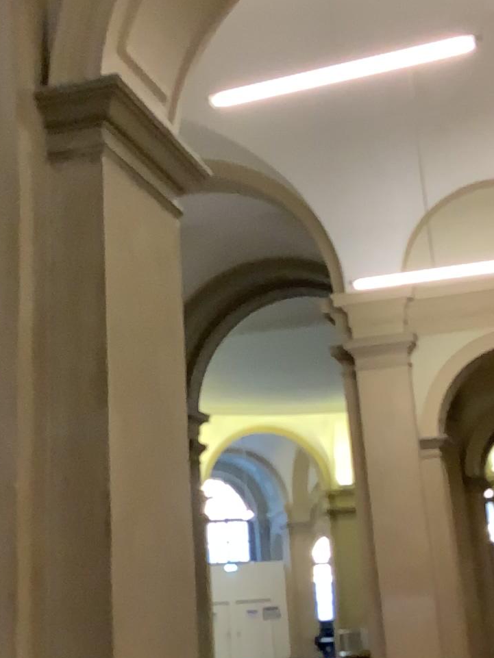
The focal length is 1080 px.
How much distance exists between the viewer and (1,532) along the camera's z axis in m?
2.80

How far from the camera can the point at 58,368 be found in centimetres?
303

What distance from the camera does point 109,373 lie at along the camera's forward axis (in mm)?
3079

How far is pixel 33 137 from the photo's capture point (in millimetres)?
3170

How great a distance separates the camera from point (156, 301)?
3.29 m

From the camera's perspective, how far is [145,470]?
3.08 meters

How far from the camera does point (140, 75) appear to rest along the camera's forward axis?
3.43m

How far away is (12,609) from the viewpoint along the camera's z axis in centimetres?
274
